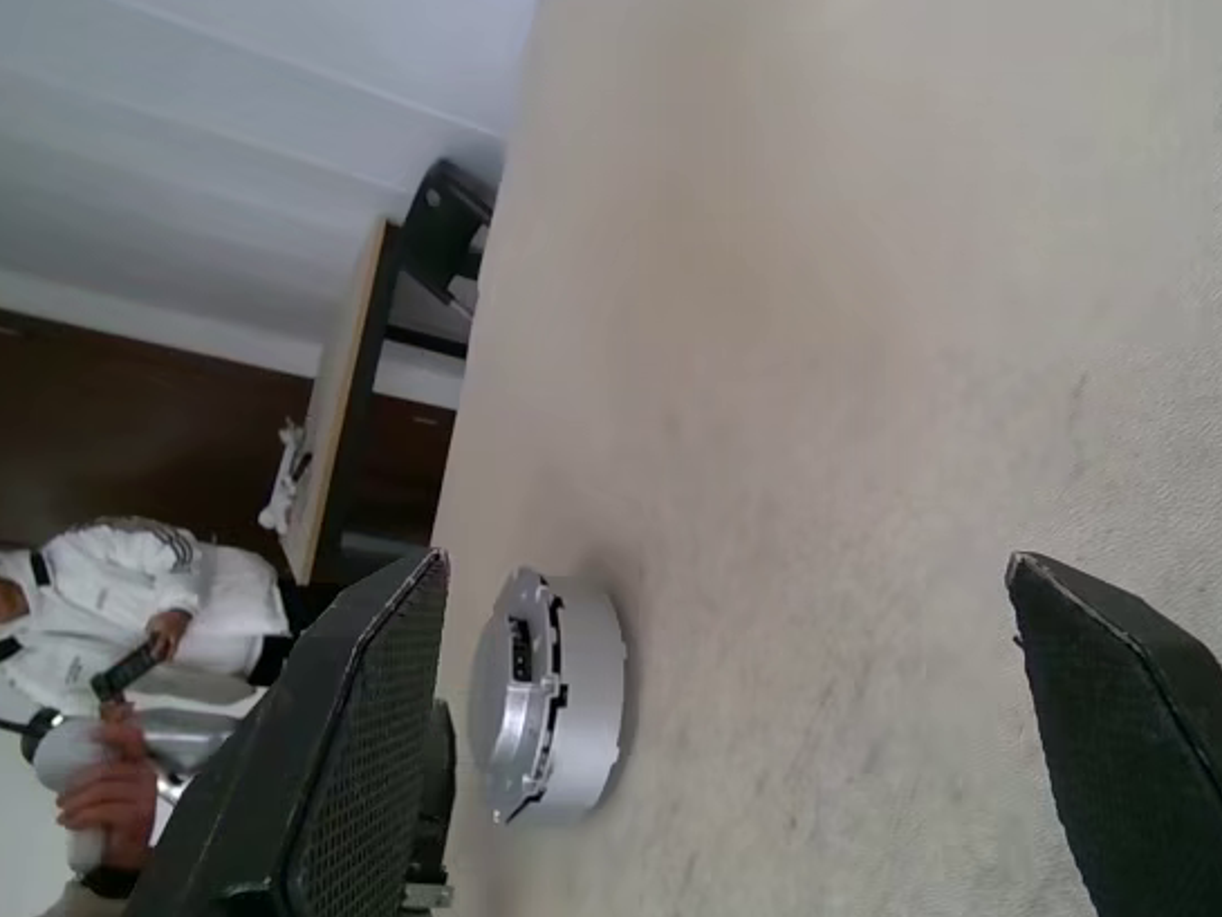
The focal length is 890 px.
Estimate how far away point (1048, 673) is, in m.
0.10
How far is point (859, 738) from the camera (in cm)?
20.7
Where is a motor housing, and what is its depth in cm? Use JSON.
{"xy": [543, 689], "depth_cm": 31.9}
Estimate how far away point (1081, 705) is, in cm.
8.7
